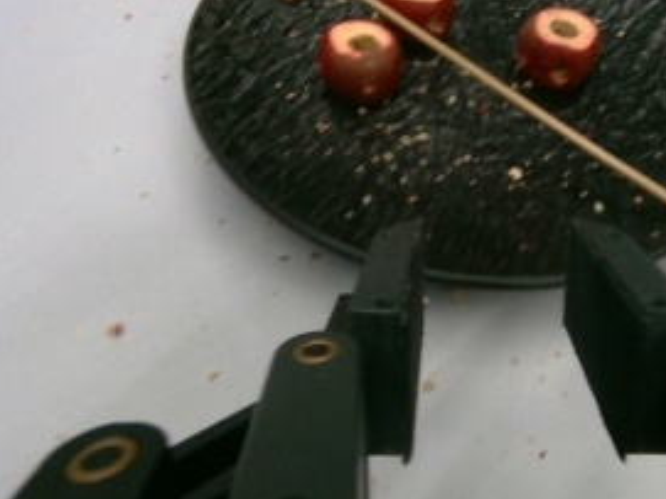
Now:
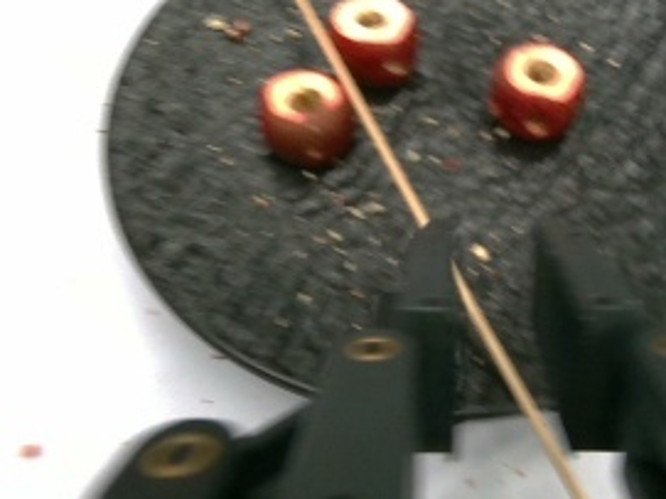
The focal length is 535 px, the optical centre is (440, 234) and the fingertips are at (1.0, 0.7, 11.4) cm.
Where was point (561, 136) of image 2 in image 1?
[579, 88]
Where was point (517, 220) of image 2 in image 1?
[543, 150]
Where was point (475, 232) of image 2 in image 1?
[508, 158]
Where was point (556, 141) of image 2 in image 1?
[575, 92]
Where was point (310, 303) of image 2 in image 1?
[370, 204]
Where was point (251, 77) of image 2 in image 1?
[307, 33]
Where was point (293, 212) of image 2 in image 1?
[350, 137]
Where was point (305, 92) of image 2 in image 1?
[362, 37]
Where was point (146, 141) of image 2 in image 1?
[220, 74]
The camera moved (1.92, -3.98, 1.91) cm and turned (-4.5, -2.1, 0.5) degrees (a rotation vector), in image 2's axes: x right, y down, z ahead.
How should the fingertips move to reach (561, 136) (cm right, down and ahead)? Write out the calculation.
Match in image 1: (579, 88)
Lens distortion: small
Corrected for the turn = (579, 88) rotated by (4.5, 2.1, -0.5) degrees = (602, 39)
Parallax in y = 39 - 136 = -97 px
Pixels from centre = 39 - 234 = -195 px
Depth = (focal length * move down - pixels from centre * move ahead) / parallax = (535 * (-3.98) - (-195) * 1.91) / (-97) = (-2129.3 - (-372.45)) / (-97) = -1756.85 / (-97) = 18.1 cm
Right of the camera = (x - centre x) * depth / focal length = (561 - 440) * 18.1 / 535 = 4.1 cm
Down from the camera = (y - centre y) * depth / focal length = (136 - 234) * 18.1 / 535 = -3.3 cm
Offset = (right, down, depth) - fingertips = (4.1, -3.3, 18.1) - (1.0, 0.7, 11.4) = (3.1, -4.0, 6.7) cm
Is that point where the fingertips would close? no
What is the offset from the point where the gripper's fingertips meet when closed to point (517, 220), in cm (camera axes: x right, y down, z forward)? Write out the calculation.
Match in image 1: (543, 150)
Lens distortion: small
Corrected for the turn = (543, 150) rotated by (4.5, 2.1, -0.5) degrees = (564, 104)
Parallax in y = 104 - 220 = -116 px
Pixels from centre = 104 - 234 = -130 px
Depth = (focal length * move down - pixels from centre * move ahead) / parallax = (535 * (-3.98) - (-130) * 1.91) / (-116) = (-2129.3 - (-248.3)) / (-116) = -1881 / (-116) = 16.2 cm
Right of the camera = (x - centre x) * depth / focal length = (517 - 440) * 16.2 / 535 = 2.3 cm
Down from the camera = (y - centre y) * depth / focal length = (220 - 234) * 16.2 / 535 = -0.4 cm
Offset = (right, down, depth) - fingertips = (2.3, -0.4, 16.2) - (1.0, 0.7, 11.4) = (1.3, -1.1, 4.8) cm
Is that point where the fingertips would close? no
